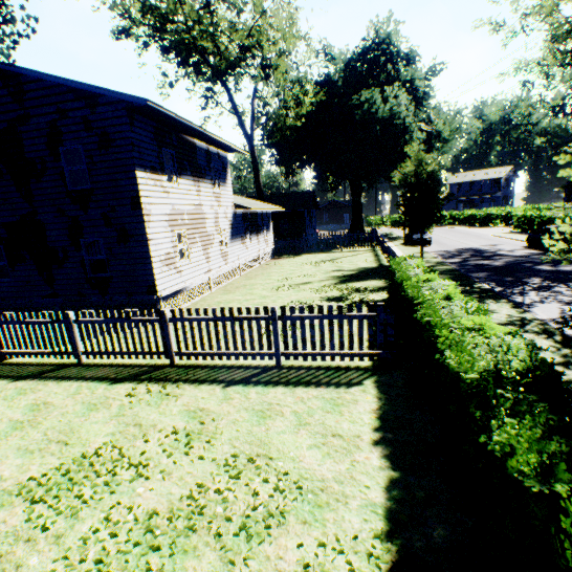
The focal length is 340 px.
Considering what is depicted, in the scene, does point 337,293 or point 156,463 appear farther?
point 337,293

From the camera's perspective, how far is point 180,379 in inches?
338

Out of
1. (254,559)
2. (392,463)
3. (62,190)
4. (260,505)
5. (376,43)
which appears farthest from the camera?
(376,43)

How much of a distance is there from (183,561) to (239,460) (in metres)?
1.70

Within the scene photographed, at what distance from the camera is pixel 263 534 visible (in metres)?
4.09

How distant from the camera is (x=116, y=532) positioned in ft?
13.9

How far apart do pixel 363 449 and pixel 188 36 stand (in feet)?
114

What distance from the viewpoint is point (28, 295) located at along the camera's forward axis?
49.9 ft

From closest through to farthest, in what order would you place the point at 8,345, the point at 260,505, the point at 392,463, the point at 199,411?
the point at 260,505 < the point at 392,463 < the point at 199,411 < the point at 8,345

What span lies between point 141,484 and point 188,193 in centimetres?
1411

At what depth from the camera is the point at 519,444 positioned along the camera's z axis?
3097mm

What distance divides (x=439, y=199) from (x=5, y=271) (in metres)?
25.8

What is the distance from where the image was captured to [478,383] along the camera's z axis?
13.7ft

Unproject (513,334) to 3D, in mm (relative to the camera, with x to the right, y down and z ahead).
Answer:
(3777, 817, 5475)

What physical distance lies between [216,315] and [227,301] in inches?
301

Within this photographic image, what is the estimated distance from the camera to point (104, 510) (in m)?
4.68

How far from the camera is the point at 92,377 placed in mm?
9150

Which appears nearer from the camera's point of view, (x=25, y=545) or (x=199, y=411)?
(x=25, y=545)

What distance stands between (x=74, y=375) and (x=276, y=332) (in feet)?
19.2

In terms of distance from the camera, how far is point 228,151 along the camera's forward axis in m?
21.4

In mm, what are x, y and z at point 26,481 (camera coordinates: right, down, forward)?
(-4243, 3208, 5402)

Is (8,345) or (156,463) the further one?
(8,345)

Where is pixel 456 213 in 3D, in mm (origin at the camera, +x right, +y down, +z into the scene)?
(29222, -12364, 57756)
